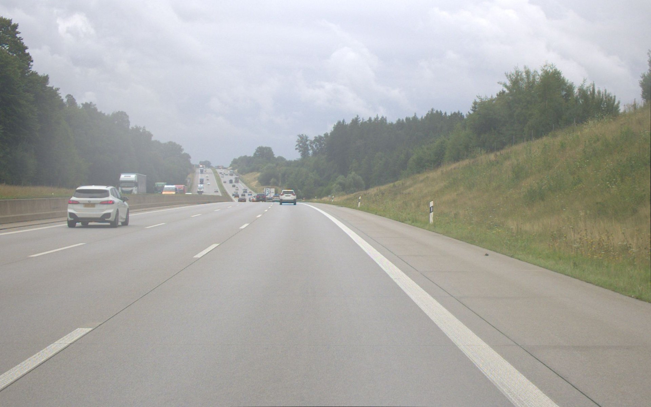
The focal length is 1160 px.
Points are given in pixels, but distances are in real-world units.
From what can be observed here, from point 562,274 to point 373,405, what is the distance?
503 inches

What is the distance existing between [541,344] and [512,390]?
2679mm

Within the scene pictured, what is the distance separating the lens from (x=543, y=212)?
4748cm

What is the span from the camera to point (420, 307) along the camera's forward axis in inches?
577

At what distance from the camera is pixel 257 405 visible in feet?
26.3

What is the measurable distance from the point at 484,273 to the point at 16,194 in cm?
3014

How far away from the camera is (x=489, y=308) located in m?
14.6

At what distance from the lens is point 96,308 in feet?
46.8

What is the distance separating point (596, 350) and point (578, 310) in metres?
3.66

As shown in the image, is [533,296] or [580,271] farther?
[580,271]

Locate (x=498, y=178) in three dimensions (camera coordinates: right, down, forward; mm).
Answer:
(11678, -1351, 77629)

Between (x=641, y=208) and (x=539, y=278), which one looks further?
(x=641, y=208)

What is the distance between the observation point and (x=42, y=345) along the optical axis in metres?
11.0

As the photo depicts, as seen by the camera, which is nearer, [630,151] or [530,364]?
[530,364]

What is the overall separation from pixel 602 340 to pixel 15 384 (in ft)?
19.3

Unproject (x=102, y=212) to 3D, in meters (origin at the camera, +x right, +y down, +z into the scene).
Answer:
(-7.57, 0.44, 39.80)

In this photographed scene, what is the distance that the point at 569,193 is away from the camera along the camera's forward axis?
1985 inches

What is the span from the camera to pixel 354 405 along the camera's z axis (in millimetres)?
8019

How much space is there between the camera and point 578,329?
12.6 meters

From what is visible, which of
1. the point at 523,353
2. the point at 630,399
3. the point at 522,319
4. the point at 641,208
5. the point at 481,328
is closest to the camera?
the point at 630,399

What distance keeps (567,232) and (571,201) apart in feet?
24.1

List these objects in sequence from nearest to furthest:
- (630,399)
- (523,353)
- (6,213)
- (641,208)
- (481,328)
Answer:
(630,399), (523,353), (481,328), (641,208), (6,213)

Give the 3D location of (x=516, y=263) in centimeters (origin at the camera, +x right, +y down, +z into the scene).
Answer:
(393, 128, 2365)
